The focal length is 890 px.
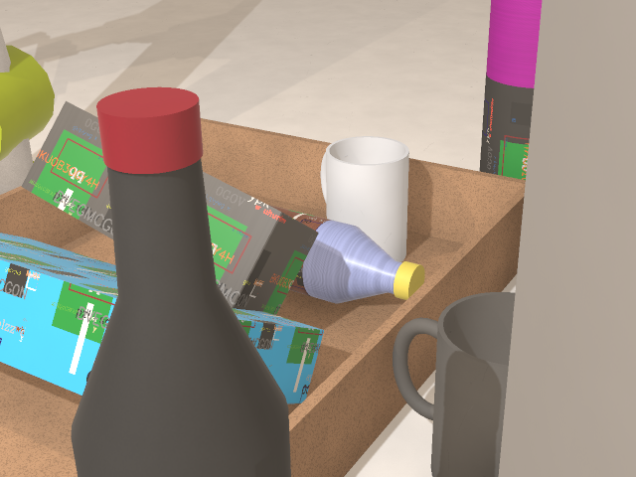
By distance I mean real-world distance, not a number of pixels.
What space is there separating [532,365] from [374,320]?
37.9 centimetres

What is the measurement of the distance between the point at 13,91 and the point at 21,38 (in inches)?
33.98

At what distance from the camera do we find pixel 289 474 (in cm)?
32.0

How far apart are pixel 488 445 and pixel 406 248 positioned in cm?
34.8

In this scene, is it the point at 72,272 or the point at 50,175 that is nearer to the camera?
the point at 72,272

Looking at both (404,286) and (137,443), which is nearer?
(137,443)

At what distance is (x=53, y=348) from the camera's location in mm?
470

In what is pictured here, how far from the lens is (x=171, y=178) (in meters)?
0.260

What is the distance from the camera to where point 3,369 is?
2.182 feet

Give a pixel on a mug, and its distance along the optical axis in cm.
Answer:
(369, 189), 75.9 cm

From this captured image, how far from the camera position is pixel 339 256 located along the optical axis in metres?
0.706

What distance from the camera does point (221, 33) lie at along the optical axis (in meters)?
1.645

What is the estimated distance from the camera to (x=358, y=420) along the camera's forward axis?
557 millimetres

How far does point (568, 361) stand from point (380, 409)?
0.286 m

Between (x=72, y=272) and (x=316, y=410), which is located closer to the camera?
(x=316, y=410)

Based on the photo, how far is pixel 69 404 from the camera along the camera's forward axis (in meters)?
0.624

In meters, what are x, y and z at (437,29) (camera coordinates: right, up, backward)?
(0.221, 0.385, -1.640)

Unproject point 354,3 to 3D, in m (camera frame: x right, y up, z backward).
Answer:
(0.076, 0.493, -1.865)
